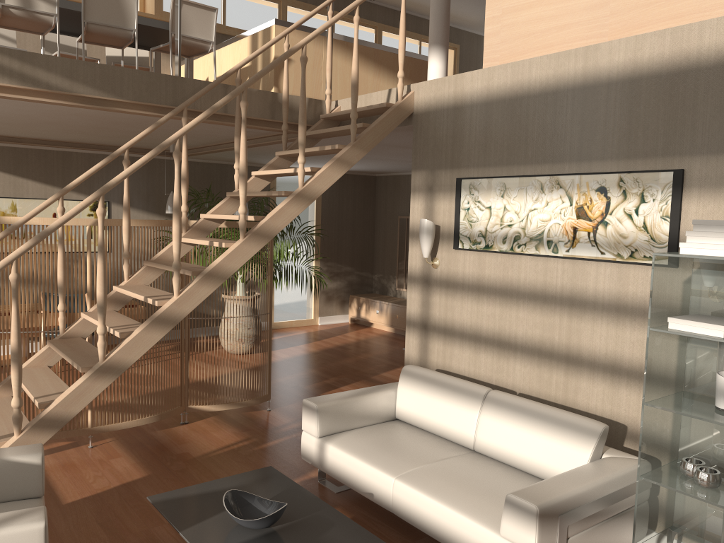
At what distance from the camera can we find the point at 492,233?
13.3 feet

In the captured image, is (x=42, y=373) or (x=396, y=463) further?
(x=42, y=373)

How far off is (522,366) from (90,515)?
267 centimetres

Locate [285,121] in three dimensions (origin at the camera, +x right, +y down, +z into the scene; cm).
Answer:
(-61, -121, 506)

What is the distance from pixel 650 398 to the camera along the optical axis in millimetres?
2680

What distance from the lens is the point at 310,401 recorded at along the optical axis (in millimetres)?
3838

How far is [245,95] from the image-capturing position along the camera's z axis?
3.82 m

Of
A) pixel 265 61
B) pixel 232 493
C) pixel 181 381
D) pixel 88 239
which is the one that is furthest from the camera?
pixel 265 61

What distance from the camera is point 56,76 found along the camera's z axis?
413 cm

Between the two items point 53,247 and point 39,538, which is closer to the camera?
point 39,538

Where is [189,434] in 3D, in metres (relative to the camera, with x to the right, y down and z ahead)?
(-1.33, 1.26, 4.83)

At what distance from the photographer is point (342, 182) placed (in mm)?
9857

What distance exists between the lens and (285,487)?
3.26 metres

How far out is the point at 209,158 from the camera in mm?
8181

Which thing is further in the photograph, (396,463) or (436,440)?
(436,440)

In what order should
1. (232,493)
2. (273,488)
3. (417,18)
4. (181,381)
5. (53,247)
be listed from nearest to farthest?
1. (232,493)
2. (273,488)
3. (181,381)
4. (53,247)
5. (417,18)

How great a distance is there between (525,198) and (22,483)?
10.1 feet

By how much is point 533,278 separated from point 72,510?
3010mm

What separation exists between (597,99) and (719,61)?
0.64m

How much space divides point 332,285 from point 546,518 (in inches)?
296

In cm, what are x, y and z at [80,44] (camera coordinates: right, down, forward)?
(-285, -230, 633)

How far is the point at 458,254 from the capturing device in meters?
4.33

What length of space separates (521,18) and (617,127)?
1176 mm
